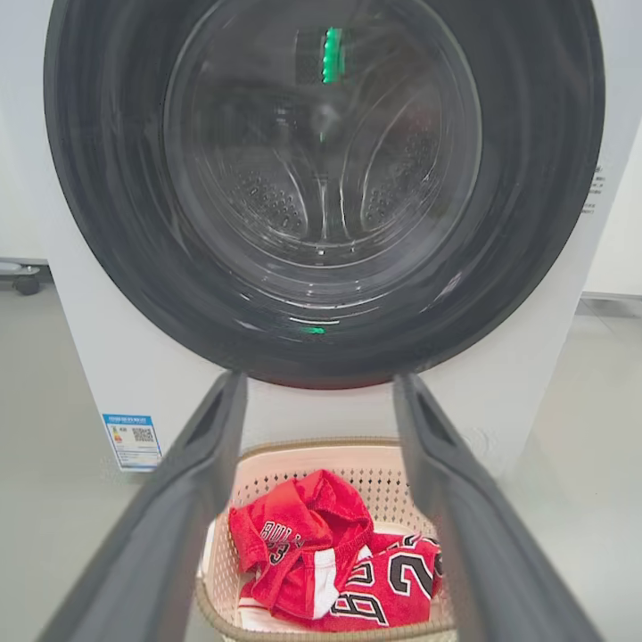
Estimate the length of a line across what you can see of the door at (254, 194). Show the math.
Physical span ~ 44.3 cm
Endpoints: (64, 194), (585, 194)
Apparent span = 585 - 64 = 521 px
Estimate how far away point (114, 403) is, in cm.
54.1
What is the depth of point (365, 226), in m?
0.452
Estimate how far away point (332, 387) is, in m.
0.474
